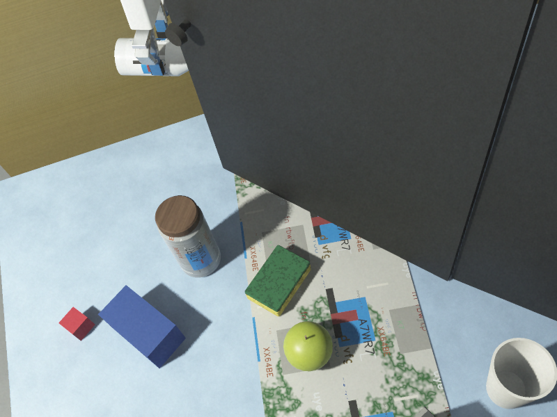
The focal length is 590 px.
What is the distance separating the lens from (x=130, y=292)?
2.695ft

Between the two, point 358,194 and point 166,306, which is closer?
point 358,194

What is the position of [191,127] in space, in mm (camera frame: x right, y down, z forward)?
(-153, -142, 1033)

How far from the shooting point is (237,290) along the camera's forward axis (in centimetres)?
86.4

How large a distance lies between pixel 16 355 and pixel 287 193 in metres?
0.461

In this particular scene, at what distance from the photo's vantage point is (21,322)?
2.885 ft

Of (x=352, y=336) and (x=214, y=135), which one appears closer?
(x=352, y=336)

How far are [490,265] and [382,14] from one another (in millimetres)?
389

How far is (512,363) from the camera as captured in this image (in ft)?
2.411

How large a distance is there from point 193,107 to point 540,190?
72.1cm

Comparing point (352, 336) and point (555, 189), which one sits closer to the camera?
point (555, 189)

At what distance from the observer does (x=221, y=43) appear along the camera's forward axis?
26.99 inches

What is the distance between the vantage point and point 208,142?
101.2 cm

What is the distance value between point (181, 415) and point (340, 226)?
0.349 m

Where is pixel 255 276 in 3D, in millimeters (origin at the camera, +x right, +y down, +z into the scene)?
(-33, 98, 841)

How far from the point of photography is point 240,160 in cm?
91.1

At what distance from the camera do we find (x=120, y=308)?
81.1cm
